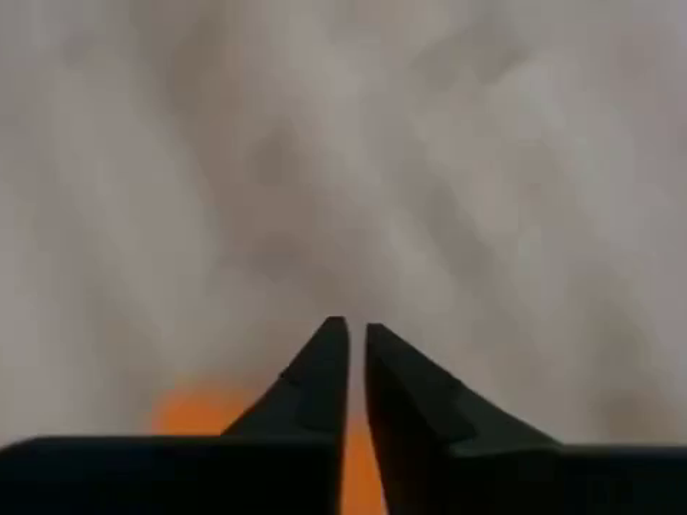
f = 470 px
**Question:** What's the distance to the spot at <611, 238> from the camera position?
**Answer:** 0.244 meters

**Question:** What's the distance to the spot at <586, 355> from the camera position?
**Answer:** 0.233 meters

**Question:** What's the distance to the spot at <138, 245> from the camera position?
**Answer:** 0.220 meters

**Question:** What's the distance to the spot at <53, 391> from the camera position?
**Answer:** 0.206 meters

**Question:** What's the distance to the spot at <315, 188> from the camera position?
**Answer:** 0.233 meters

**Question:** What's the distance to the spot at <9, 173> from the camera position?
**Answer:** 0.219 meters

**Question:** What is the Euclidean distance between the spot at <53, 391> and the spot at <138, 245>?
**Answer:** 0.078 meters

